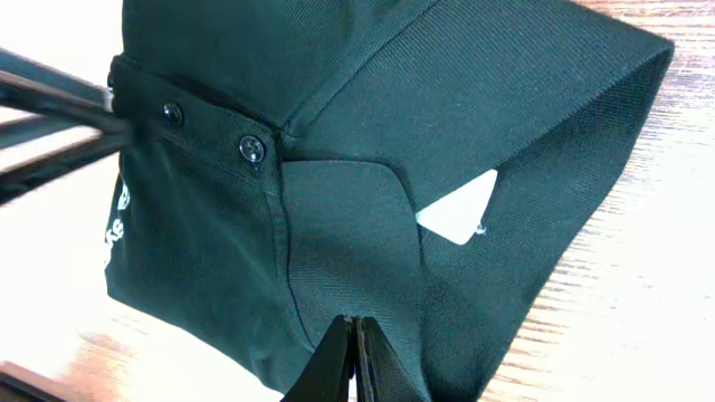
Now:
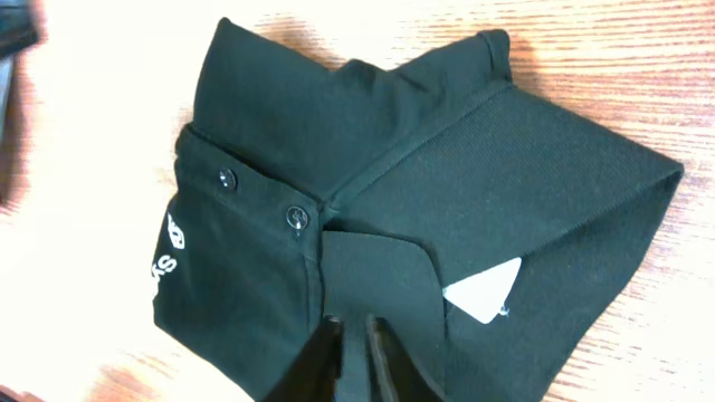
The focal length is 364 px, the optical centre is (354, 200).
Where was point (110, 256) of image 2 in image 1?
[67, 215]
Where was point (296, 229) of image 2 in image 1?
[253, 162]
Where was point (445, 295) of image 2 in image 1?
[418, 220]
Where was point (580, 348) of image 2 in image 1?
[557, 270]
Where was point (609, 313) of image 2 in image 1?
[587, 231]
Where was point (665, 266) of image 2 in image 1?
[646, 177]
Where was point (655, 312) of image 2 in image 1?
[634, 226]
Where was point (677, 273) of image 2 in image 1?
[658, 183]
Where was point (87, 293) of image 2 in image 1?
[49, 255]
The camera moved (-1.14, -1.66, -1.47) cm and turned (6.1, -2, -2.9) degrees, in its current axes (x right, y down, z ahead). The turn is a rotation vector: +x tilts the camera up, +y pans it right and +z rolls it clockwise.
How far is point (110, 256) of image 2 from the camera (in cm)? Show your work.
Match in image 1: (67, 215)
Lens distortion: small
With the camera's turn undone = (67, 215) rotated by (-6.1, 2, 2.9) degrees = (84, 239)
Shift in x = 84 - 110 = -26 px
Pixels from centre = 84 - 354 = -270 px
Depth = (focal length × move right - pixels from centre × move ahead) / shift = (364 × (-1.14) - (-270) × (-1.47)) / (-26) = (-414.96 - 396.9) / (-26) = -811.86 / (-26) = 31.2 cm
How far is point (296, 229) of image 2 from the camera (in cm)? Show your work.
Match in image 1: (253, 162)
Lens distortion: small
With the camera's turn undone = (253, 162) rotated by (-6.1, 2, 2.9) degrees = (268, 196)
Shift in y = 196 - 229 = -33 px
Pixels from centre = 196 - 200 = -4 px
Depth = (focal length × move down - pixels from centre × move ahead) / shift = (364 × (-1.66) - (-4) × (-1.47)) / (-33) = (-604.24 - 5.88) / (-33) = -610.12 / (-33) = 18.5 cm
